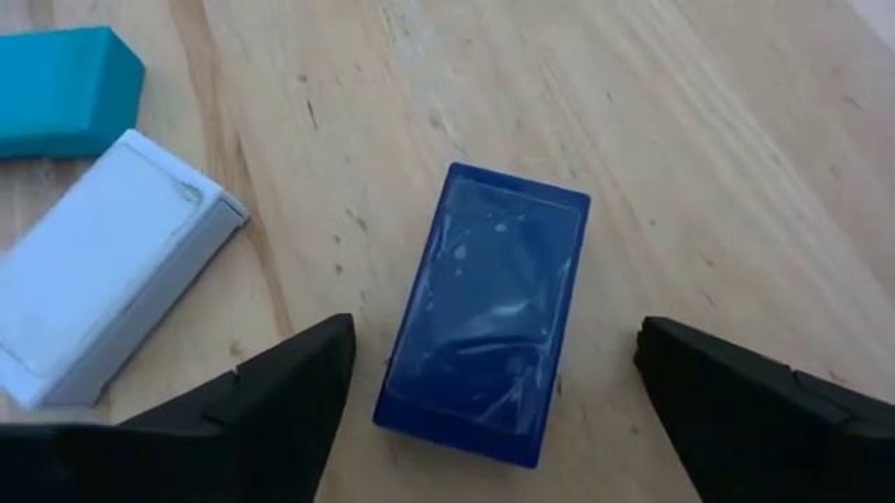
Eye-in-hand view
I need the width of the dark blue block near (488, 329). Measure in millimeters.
roughly 33 millimeters
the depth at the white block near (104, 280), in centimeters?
I'd say 10.3 centimeters.
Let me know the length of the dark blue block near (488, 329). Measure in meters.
Around 0.059 meters, longest side.
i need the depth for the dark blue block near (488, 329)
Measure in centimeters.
It's about 9.4 centimeters away.
